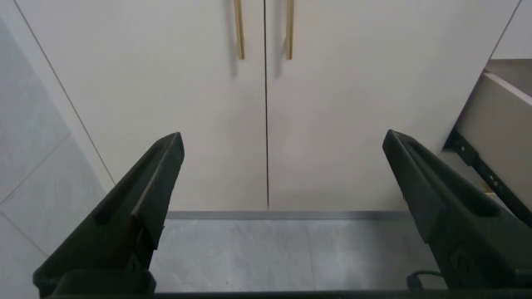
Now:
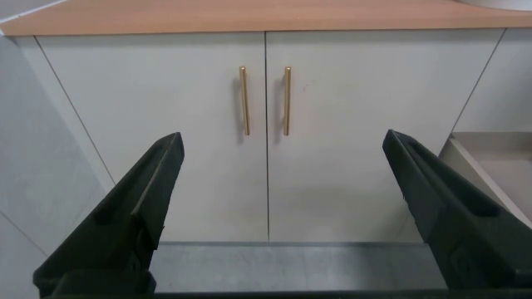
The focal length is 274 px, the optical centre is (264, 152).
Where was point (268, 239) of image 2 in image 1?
[267, 208]
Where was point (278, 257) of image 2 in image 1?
[279, 231]
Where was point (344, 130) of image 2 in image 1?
[359, 58]
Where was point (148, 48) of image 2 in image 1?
out of view
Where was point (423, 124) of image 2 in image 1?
[454, 50]
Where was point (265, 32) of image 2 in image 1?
out of view
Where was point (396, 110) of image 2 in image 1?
[422, 29]
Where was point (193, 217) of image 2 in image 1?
[181, 179]
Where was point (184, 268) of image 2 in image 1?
[174, 243]
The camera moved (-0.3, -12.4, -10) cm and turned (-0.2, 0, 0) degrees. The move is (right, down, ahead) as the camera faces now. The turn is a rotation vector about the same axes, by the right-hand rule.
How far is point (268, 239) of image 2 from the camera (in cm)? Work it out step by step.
In image 1: (267, 208)
Lens distortion: small
Without the rotation = (267, 208) rotated by (0.2, 0, 0) degrees = (267, 207)
Disparity in y = 207 - 239 = -32 px
Pixels from centre = 207 - 152 = 55 px
Depth = (focal length * move down - pixels from centre * move ahead) / disparity = (274 * (-12.4) - 55 * (-10)) / (-32) = (-3397.6 - (-550)) / (-32) = -2847.6 / (-32) = 89.0 cm
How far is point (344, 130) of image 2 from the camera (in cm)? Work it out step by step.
In image 1: (359, 58)
Lens distortion: small
Without the rotation = (359, 58) rotated by (0.2, 0, 0) degrees = (359, 57)
Disparity in y = 57 - 130 = -73 px
Pixels from centre = 57 - 152 = -95 px
Depth = (focal length * move down - pixels from centre * move ahead) / disparity = (274 * (-12.4) - (-95) * (-10)) / (-73) = (-3397.6 - 950) / (-73) = -4347.6 / (-73) = 59.6 cm
